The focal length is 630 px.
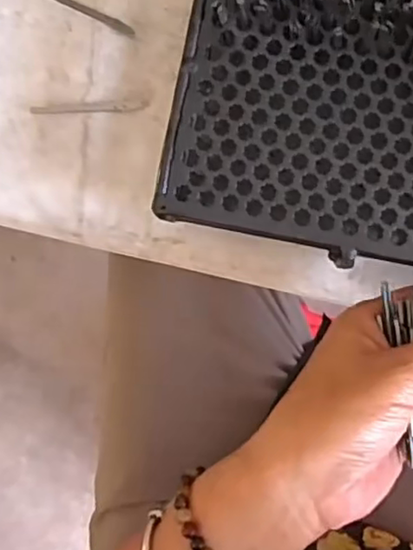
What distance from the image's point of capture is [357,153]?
0.960 feet

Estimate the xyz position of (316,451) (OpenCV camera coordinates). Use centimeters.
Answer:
(4.4, 6.9, 24.8)

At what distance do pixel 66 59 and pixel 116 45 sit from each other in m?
0.03

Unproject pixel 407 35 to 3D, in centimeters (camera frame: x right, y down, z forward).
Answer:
(9.7, -11.6, 28.9)

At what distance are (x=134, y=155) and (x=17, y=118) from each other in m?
0.08

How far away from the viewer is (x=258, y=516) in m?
0.26

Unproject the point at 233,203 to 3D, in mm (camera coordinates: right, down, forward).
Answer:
(14, -35, 303)

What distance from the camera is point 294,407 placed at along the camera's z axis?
0.853 feet

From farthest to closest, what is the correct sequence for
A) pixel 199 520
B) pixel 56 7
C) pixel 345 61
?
pixel 56 7, pixel 345 61, pixel 199 520

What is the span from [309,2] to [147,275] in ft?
0.73

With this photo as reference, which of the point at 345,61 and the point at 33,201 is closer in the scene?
the point at 345,61

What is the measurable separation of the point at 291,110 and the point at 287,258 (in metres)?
0.10

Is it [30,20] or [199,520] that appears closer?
[199,520]

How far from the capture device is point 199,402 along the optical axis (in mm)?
450

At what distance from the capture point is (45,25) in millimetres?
379

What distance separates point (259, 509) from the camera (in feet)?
0.84

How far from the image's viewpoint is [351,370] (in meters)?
0.26

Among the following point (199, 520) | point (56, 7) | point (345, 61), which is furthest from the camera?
point (56, 7)

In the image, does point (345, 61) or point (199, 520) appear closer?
point (199, 520)

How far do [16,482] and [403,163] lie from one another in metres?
0.94

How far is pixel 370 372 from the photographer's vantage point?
25.4cm

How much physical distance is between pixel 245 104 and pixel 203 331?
0.20 metres

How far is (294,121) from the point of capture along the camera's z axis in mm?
297
